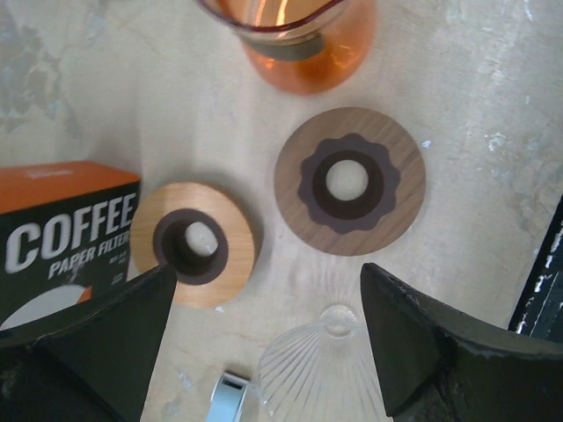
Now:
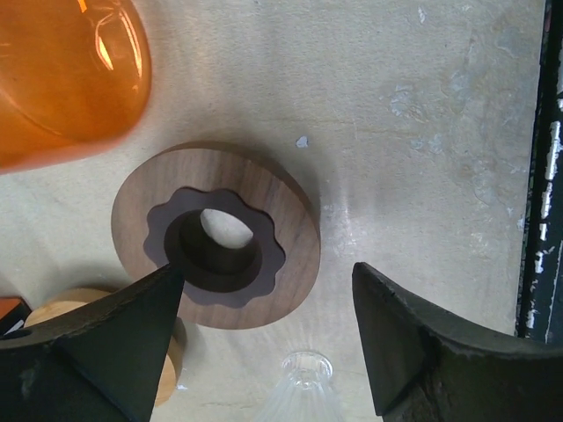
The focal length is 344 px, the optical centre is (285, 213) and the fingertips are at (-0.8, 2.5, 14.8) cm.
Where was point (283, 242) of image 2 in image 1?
[399, 195]
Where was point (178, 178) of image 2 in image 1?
[356, 126]
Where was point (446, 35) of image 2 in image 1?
[535, 116]
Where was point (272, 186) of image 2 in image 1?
[412, 155]
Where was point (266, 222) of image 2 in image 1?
[396, 178]
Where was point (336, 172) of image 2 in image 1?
[438, 171]
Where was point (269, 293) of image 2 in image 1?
[369, 230]
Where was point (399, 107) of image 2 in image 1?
[493, 146]
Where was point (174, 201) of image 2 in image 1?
[341, 141]
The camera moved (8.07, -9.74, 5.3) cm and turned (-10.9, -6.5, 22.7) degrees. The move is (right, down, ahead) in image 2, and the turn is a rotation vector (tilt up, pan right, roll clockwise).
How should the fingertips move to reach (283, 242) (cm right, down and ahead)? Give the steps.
Same point in image 1: (399, 195)
Lens distortion: small
Without the rotation = (399, 195) rotated by (10.9, 6.5, -22.7) degrees = (418, 72)
Shift in y = 72 − 242 = -170 px
Pixels from centre = 72 − 213 = -141 px
Depth = (focal length × move down − pixels from centre × move ahead) ÷ shift = (344 × (-9.74) − (-141) × 5.3) ÷ (-170) = (-3350.56 − (-747.3)) ÷ (-170) = -2603.26 ÷ (-170) = 15.3 cm
Right of the camera = (x − centre x) × depth ÷ focal length = (283 − 285) × 15.3 ÷ 344 = -0.1 cm
Down from the camera = (y − centre y) × depth ÷ focal length = (242 − 213) × 15.3 ÷ 344 = 1.3 cm
Offset = (right, down, depth) − fingertips = (-0.1, 1.3, 15.3) − (-0.8, 2.5, 14.8) = (0.7, -1.2, 0.5) cm
Between the fingers? maybe
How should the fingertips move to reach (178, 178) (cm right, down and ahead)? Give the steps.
Same point in image 1: (356, 126)
Lens distortion: small
Without the rotation = (356, 126) rotated by (10.9, 6.5, -22.7) degrees = (347, 18)
Shift in x = 347 − 178 = 169 px
Pixels from centre = 347 − 285 = 62 px
Depth = (focal length × move right − pixels from centre × move ahead) ÷ shift = (344 × 8.07 − 62 × 5.3) ÷ 169 = (2776.08 − 328.6) ÷ 169 = 2447.48 ÷ 169 = 14.5 cm
Right of the camera = (x − centre x) × depth ÷ focal length = (178 − 285) × 14.5 ÷ 344 = -4.5 cm
Down from the camera = (y − centre y) × depth ÷ focal length = (178 − 213) × 14.5 ÷ 344 = -1.5 cm
Offset = (right, down, depth) − fingertips = (-4.5, -1.5, 14.5) − (-0.8, 2.5, 14.8) = (-3.7, -4.0, -0.3) cm
Between the fingers? no
